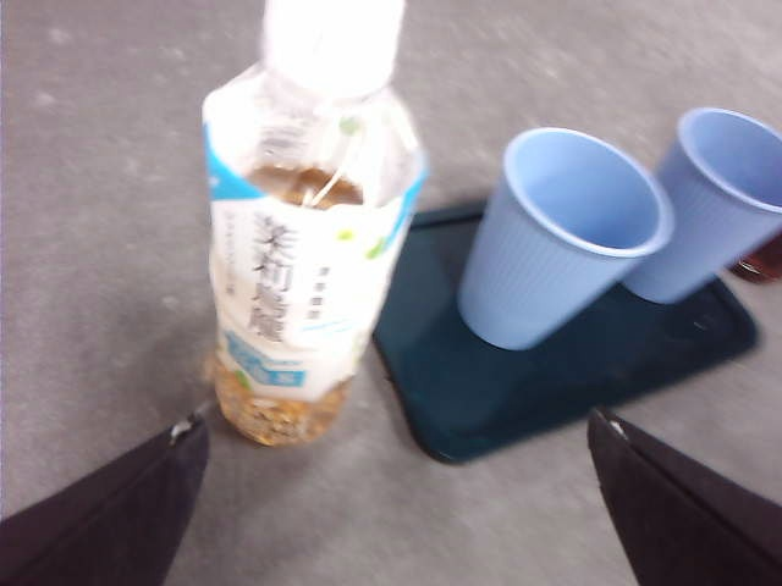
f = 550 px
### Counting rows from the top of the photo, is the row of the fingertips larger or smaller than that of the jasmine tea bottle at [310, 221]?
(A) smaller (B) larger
B

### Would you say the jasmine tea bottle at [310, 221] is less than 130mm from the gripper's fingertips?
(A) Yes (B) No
A

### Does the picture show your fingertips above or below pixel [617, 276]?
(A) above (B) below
B

